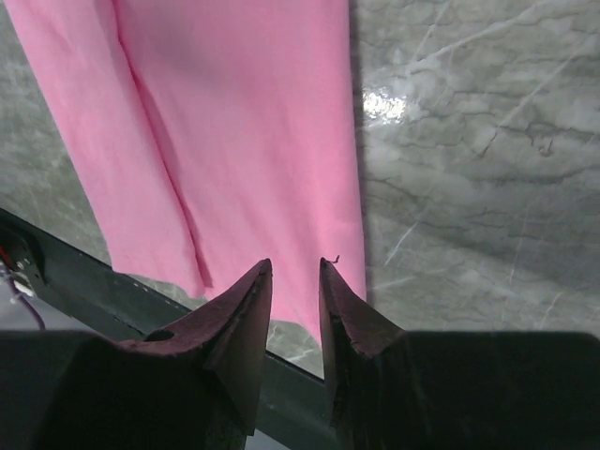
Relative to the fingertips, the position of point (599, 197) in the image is higher.
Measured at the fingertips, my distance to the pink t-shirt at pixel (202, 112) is 0.10 metres.
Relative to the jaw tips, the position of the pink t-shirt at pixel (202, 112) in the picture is higher.
